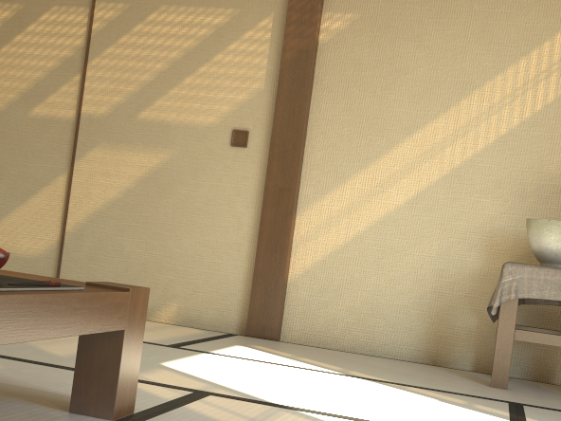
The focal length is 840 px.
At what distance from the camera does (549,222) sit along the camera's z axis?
399cm

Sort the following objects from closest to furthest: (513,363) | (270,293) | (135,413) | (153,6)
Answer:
(135,413)
(513,363)
(270,293)
(153,6)

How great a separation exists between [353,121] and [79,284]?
2.89 m

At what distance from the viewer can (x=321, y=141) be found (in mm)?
4876

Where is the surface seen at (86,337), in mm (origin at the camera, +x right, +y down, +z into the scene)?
(-513, 335, 2210)

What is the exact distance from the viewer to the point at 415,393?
3369 mm

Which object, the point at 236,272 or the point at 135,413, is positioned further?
the point at 236,272

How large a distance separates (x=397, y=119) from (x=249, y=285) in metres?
1.28

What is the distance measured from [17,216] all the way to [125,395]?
342 cm

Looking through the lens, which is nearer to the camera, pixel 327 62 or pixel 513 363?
pixel 513 363

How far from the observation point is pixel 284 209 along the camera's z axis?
4.82m

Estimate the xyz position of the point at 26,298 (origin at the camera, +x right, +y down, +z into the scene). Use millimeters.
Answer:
(-520, 179, 1707)

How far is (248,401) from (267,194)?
2.26m

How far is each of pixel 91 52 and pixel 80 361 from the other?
11.3 ft

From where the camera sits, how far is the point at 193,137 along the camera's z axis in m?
5.08

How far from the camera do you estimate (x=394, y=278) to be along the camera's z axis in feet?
15.4

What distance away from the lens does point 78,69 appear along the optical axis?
17.5 ft

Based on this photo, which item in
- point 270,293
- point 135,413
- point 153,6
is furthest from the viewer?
point 153,6

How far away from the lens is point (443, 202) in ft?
15.3

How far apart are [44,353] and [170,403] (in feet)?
2.89

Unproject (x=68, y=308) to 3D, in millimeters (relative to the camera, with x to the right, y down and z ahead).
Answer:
(-477, 221, 1882)

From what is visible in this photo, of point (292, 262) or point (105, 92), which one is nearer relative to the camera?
point (292, 262)

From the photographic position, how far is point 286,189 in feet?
15.8
